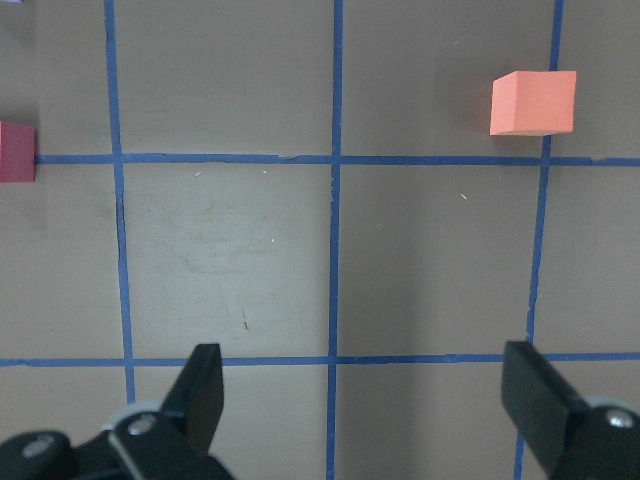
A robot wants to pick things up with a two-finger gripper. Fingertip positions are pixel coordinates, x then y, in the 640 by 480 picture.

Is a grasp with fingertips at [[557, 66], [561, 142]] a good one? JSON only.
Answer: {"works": true}

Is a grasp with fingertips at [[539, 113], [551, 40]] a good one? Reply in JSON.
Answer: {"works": false, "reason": "finger_hits_object"}

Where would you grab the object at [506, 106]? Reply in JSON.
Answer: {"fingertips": [[529, 70], [533, 140]]}

